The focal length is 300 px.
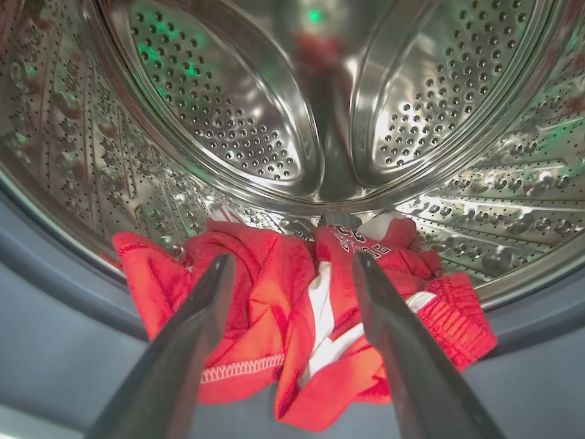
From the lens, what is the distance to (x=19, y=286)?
14.4 centimetres

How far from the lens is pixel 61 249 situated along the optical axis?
16.6 centimetres

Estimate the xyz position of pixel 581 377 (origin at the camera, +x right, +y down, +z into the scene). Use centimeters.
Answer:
(10.8, 5.9, 10.2)

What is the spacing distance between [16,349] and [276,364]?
0.123 m

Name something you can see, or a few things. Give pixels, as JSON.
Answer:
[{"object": "clothes", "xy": [269, 317]}, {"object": "steel drum", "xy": [244, 121]}]

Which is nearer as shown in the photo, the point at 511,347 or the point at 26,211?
the point at 511,347

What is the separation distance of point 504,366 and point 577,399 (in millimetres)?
26

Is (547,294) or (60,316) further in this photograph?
(60,316)

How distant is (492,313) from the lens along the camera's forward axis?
0.136m

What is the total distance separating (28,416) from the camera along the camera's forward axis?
12.2cm

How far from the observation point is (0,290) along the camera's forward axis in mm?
137

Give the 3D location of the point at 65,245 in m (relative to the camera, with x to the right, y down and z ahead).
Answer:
(-0.130, 0.015, 0.166)

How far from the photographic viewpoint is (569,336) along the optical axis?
10.9 centimetres

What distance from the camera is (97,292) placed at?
6.60 inches

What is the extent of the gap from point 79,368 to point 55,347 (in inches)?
0.62

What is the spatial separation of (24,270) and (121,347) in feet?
0.212

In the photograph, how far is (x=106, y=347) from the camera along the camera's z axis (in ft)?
0.505
